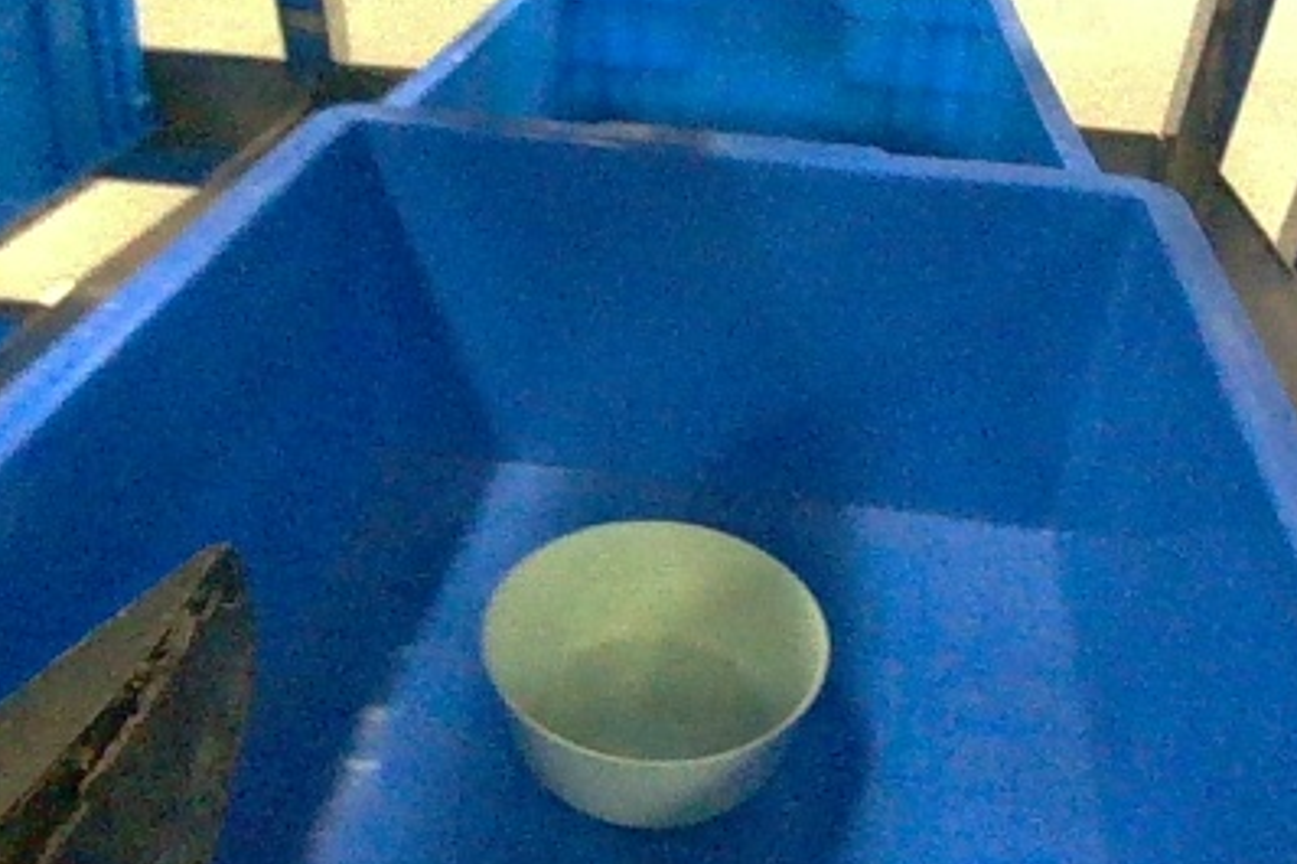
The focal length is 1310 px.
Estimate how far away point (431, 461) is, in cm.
61.3
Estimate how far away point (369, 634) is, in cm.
51.3
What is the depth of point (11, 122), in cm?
85.4
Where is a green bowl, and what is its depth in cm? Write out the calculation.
Position in the image: (656, 670)
Edge pixels: (541, 549), (767, 775)
Size in pixels = √((767 - 541)² + (775 - 549)²) = 320 px
Physical size ≈ 11.8 cm
Depth = focal length · physical size / size in pixels = 1310 · 11.8 / 320 = 48.3 cm
